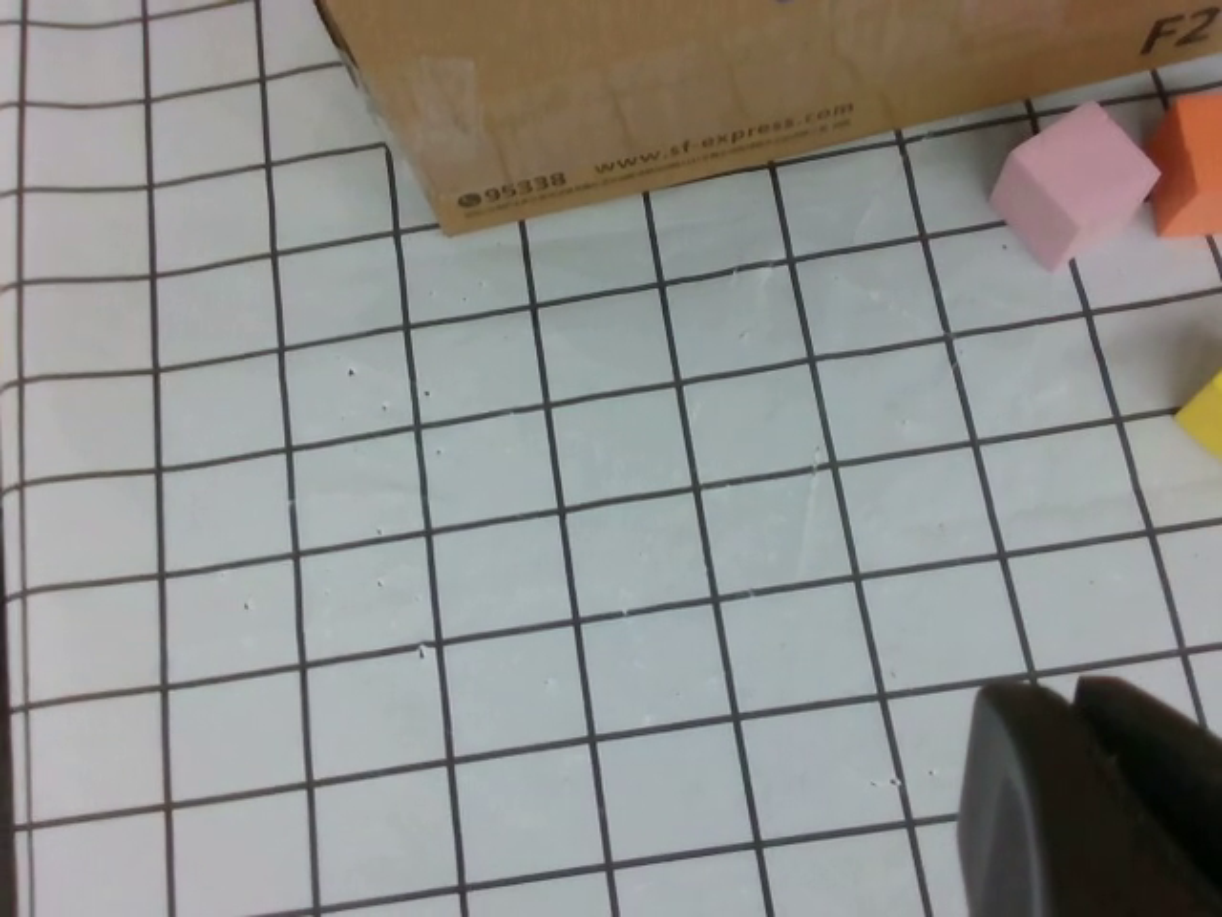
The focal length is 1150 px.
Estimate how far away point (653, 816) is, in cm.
37.8
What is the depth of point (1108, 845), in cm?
8.1
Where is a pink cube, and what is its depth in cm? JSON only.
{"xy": [1075, 182], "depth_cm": 38.8}
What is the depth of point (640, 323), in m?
0.429
